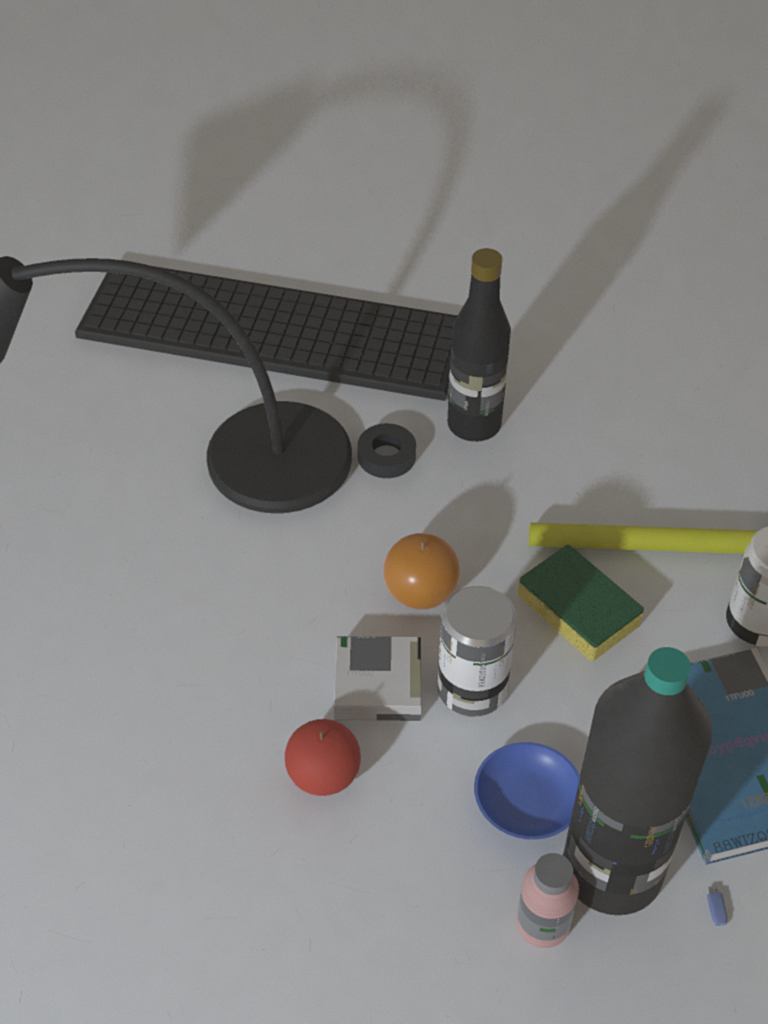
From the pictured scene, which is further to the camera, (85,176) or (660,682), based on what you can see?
(85,176)

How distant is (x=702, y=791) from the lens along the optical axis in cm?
127.8

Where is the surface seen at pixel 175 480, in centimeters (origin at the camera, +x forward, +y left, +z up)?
(153.4, 22.0, 3.3)

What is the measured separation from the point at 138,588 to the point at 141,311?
1.290 ft

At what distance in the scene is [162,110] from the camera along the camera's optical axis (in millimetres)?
1961

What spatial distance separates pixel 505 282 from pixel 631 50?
53.9cm

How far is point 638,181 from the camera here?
186.7 centimetres

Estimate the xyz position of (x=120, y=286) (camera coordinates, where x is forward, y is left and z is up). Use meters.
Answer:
(1.710, 0.311, 0.266)

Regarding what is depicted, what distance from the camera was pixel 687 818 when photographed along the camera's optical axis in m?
1.275

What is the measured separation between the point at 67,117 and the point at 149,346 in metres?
0.480

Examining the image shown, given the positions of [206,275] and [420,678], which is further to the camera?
[206,275]

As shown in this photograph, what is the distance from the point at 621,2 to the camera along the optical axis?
2.142 meters

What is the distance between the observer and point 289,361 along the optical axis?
1.630 meters

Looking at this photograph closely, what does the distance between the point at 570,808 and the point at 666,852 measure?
135 millimetres

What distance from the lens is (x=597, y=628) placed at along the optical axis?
137.8 centimetres

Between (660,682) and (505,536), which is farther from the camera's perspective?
(505,536)

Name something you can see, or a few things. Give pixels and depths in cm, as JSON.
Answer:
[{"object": "keyboard", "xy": [279, 331], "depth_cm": 165.8}, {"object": "sponge", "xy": [580, 602], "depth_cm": 139.7}]

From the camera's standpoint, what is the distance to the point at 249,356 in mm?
1426
